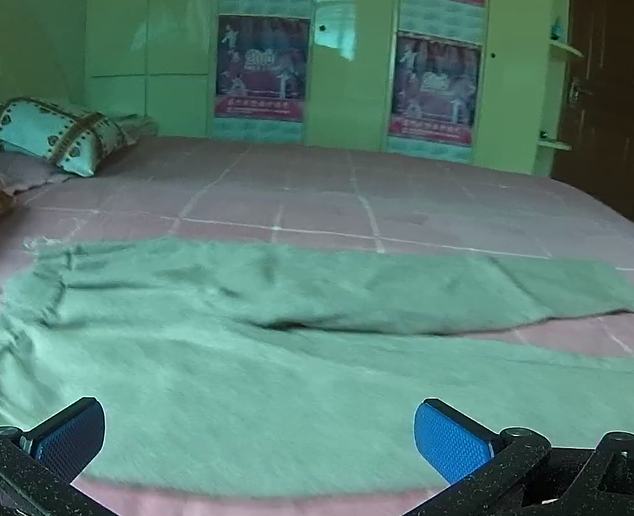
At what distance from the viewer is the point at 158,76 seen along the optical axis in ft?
6.498

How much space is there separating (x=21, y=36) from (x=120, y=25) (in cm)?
64.8

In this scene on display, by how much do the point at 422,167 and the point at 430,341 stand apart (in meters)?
0.985

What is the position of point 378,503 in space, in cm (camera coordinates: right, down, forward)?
(4.3, 15.6, 27.6)

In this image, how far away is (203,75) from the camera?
6.545 ft

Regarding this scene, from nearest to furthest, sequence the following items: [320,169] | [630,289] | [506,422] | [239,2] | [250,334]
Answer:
1. [506,422]
2. [250,334]
3. [630,289]
4. [320,169]
5. [239,2]

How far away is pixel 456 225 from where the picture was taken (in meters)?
0.871

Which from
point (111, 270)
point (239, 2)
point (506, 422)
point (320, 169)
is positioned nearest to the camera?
point (506, 422)

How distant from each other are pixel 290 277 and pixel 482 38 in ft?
6.264

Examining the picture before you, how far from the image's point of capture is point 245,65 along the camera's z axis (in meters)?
1.989

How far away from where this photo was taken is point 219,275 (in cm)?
56.1

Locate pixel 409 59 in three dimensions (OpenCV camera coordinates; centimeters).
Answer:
(43.5, -89.5, 199.9)

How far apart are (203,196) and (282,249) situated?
279 mm

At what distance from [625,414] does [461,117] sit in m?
1.950

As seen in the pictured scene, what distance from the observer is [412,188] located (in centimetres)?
111.3

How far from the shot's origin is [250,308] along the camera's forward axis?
0.478 metres

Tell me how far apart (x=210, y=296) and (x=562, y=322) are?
44.1 centimetres

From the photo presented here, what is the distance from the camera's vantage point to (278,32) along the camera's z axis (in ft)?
6.364

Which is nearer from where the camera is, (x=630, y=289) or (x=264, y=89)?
(x=630, y=289)

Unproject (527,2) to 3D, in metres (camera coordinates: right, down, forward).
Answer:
(1.035, -1.220, 1.886)

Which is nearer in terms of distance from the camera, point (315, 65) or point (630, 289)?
point (630, 289)

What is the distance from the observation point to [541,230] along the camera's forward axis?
0.923 meters

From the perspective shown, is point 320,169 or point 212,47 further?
point 212,47
